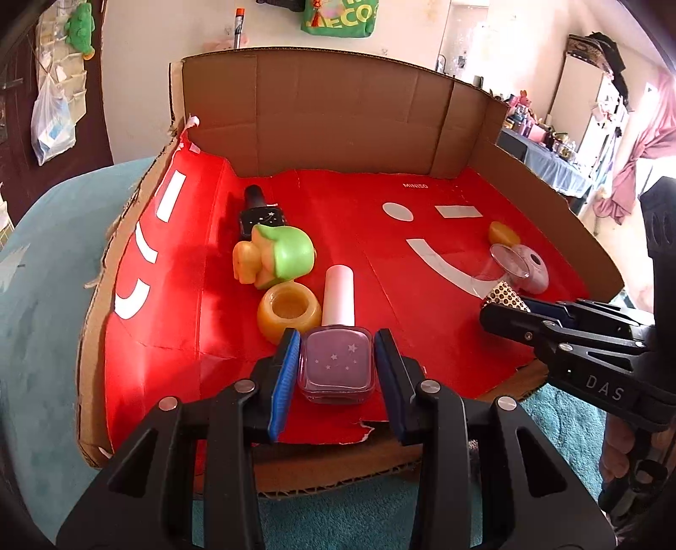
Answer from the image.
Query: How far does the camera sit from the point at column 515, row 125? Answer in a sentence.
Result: The point at column 515, row 125 appears at a camera distance of 118.0 centimeters.
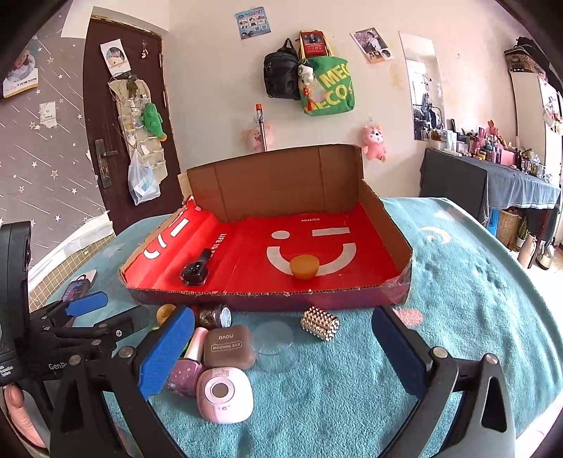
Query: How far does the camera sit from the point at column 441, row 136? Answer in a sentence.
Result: The point at column 441, row 136 appears at a camera distance of 106.6 centimeters.
